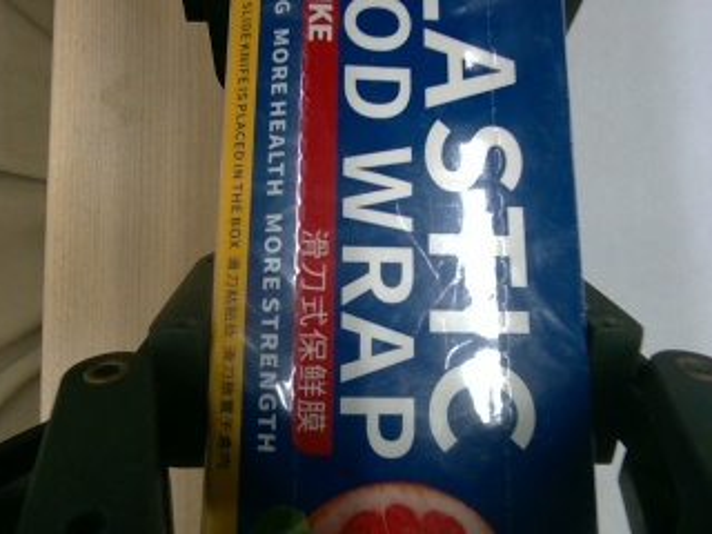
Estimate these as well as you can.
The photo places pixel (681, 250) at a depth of 18.5 cm.
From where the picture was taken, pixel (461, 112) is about 7.7 cm away.
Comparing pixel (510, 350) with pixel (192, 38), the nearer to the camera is pixel (510, 350).
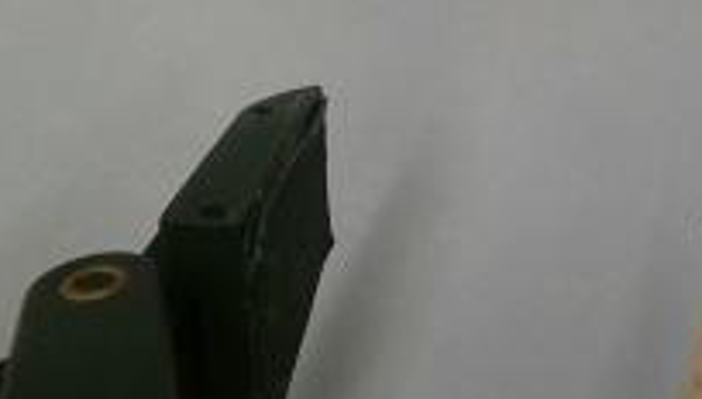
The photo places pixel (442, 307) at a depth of 16.0 cm.
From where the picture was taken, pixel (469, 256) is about 16.3 cm away.
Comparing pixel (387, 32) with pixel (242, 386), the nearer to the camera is pixel (242, 386).
